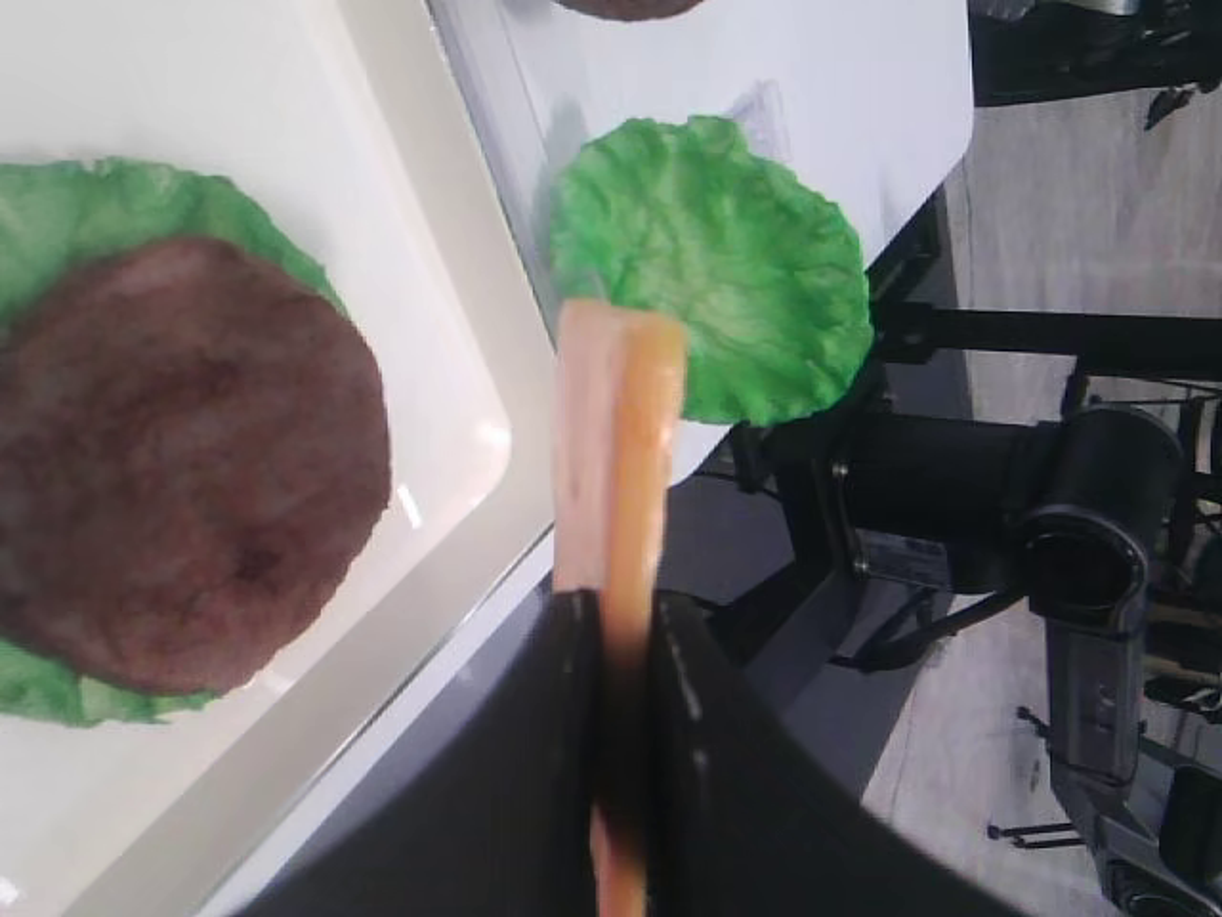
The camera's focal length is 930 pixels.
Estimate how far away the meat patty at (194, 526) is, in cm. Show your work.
True span ~ 9.1 cm
Edges: (194, 239), (194, 690)
Span in pixels = 690 - 239 = 451 px
Distance = focal length * true span / span in pixels = 930 * 9.1 / 451 = 18.8 cm
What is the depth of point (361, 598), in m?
0.280
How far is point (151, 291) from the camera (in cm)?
17.9
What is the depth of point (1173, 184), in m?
4.191
